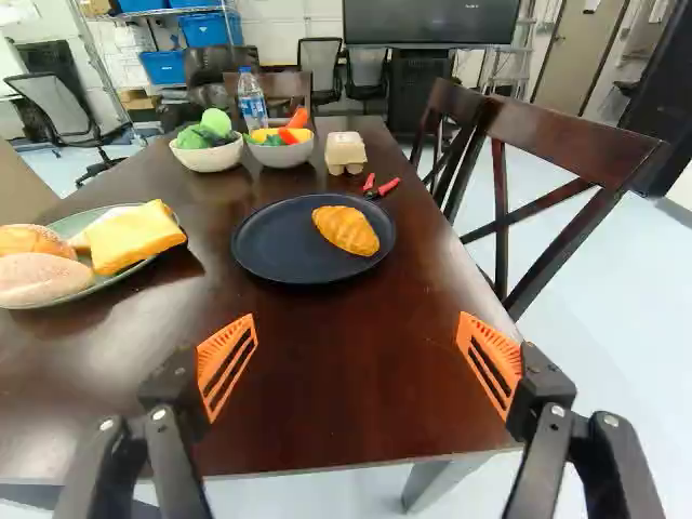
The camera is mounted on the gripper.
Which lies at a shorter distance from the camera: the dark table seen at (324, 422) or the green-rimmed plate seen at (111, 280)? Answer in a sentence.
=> Between the dark table seen at (324, 422) and the green-rimmed plate seen at (111, 280), the one that comes first in depth is the dark table.
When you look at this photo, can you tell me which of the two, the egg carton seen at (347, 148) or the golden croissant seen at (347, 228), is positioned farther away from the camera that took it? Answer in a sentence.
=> Comparing the golden croissant seen at (347, 228) and the egg carton seen at (347, 148), the more distant object is the egg carton.
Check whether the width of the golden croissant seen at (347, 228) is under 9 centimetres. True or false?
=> true
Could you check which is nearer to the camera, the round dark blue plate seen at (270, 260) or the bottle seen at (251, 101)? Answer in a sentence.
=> Depth-wise, of the round dark blue plate seen at (270, 260) and the bottle seen at (251, 101), the nearer is the round dark blue plate.
